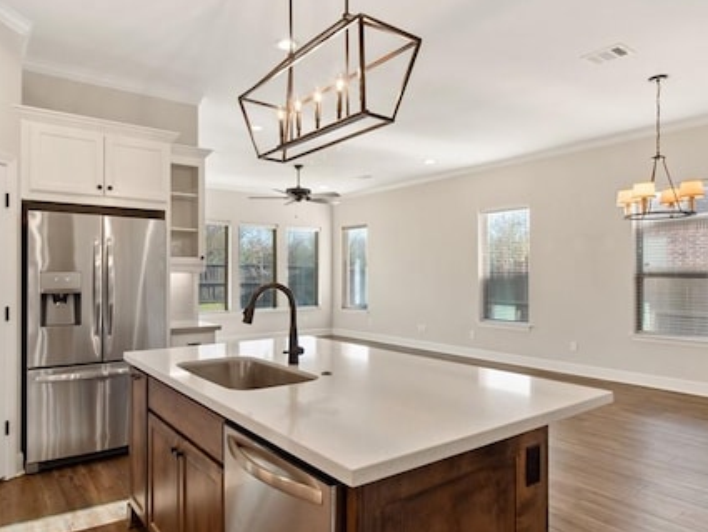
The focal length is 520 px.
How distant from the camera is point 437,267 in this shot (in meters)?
8.50

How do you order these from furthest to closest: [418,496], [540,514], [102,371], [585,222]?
[585,222] → [102,371] → [540,514] → [418,496]

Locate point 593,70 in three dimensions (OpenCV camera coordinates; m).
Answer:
(1.90, -1.54, 4.24)

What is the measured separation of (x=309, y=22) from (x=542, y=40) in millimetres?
1631

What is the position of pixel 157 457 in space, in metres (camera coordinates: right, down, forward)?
(-0.86, 0.84, 2.19)

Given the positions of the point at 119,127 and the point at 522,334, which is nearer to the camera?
the point at 119,127

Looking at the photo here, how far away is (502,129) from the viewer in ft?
19.4

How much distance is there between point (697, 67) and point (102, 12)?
14.3ft

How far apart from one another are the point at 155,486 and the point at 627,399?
15.8 feet

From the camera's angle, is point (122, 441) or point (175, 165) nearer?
point (122, 441)

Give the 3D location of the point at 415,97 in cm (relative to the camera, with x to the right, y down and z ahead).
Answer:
(56, -155, 488)

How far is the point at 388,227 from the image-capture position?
371 inches

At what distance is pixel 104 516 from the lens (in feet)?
8.87

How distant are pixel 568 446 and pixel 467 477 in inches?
116

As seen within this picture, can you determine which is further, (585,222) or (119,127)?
(585,222)

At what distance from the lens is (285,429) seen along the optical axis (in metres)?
1.32

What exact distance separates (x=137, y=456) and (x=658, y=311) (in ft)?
18.8

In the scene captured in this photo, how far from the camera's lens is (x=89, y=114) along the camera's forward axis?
4.17m

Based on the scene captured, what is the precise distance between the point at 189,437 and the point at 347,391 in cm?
62

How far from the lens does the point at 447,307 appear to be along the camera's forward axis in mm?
8327

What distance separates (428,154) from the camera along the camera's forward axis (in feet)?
23.2

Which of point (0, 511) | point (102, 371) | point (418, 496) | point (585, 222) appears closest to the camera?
point (418, 496)

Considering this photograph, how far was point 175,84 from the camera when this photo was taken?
4.37 m
